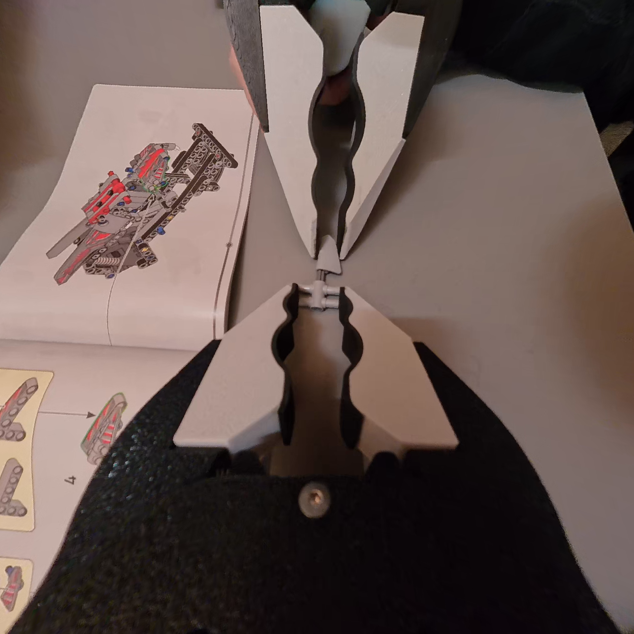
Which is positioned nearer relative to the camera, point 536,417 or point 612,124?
point 536,417

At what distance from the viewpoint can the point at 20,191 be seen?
0.568 feet

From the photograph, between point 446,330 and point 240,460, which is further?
point 446,330

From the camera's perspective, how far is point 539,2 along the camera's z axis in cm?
15.7

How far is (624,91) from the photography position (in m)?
0.193

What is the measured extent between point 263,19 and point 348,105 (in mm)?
105

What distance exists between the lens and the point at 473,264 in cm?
15.9

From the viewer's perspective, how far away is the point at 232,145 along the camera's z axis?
183mm

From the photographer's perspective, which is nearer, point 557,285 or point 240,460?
point 240,460

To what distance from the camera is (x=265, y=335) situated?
0.098 metres

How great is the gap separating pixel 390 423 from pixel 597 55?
0.917 ft

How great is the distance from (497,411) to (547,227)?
12.0 centimetres

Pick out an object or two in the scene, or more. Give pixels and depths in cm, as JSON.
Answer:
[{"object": "grey table", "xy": [463, 275], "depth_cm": 15.7}, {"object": "thin dark axle", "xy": [323, 273], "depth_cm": 15.5}]

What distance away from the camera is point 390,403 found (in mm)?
73

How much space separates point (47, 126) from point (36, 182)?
0.047m

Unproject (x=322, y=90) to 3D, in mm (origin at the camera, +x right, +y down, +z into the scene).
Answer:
(2, -102, 119)

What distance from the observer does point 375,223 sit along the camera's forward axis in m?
0.167

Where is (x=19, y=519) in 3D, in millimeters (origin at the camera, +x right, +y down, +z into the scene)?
(-129, 88, 116)
